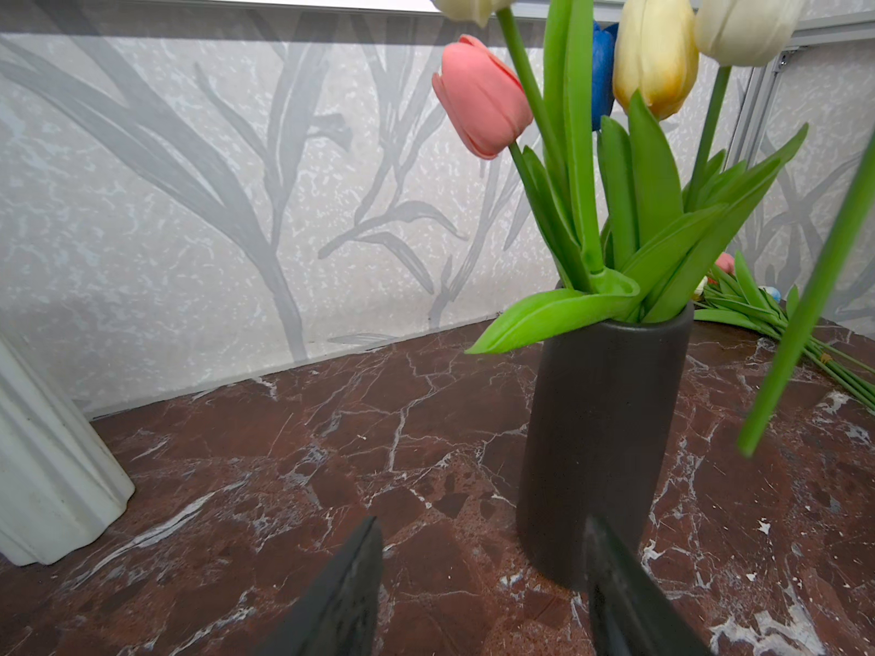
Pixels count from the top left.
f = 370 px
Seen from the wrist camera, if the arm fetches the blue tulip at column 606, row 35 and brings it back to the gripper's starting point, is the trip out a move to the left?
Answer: No
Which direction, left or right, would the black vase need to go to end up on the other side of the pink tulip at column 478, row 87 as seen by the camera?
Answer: Left
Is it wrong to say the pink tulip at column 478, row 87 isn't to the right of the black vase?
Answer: No
